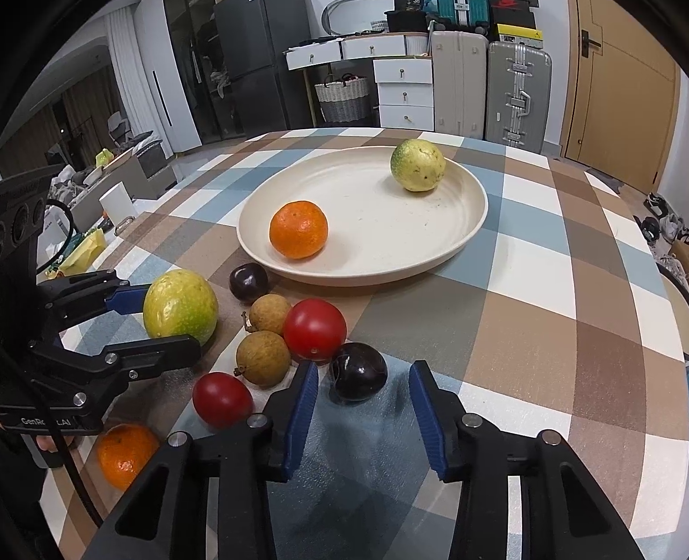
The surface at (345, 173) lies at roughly 278 millimeters from the camera.
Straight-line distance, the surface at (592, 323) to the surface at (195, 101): 3163 millimeters.
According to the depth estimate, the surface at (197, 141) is 2447 millimeters from the camera.
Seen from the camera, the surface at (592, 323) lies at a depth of 121 millimeters.
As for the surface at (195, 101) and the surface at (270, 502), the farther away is the surface at (195, 101).
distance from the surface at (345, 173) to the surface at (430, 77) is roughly 1435 millimeters
